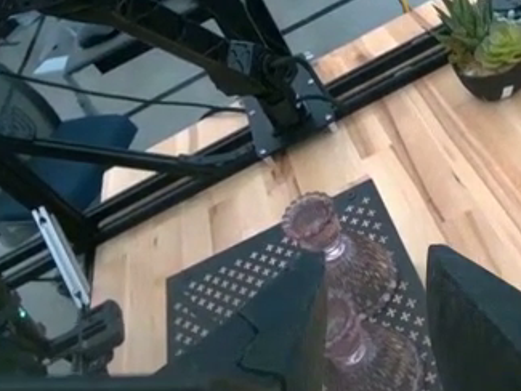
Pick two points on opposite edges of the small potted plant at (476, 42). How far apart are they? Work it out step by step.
Physical span ≈ 9.5 cm
Edges: (449, 61), (515, 17)
Span in the image = √((515 - 449)² + (61 - 17)²) = 79 px
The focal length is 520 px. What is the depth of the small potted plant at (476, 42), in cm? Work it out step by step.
Distance from the camera = focal length · physical span / span in the image = 520 · 9.5 / 79 = 62.5 cm
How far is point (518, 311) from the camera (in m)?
0.07
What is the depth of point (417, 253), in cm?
57.1
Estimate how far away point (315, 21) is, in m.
2.84
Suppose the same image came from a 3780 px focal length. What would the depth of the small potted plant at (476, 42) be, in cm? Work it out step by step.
Distance from the camera = focal length · physical span / span in the image = 3780 · 9.5 / 79 = 454.6 cm
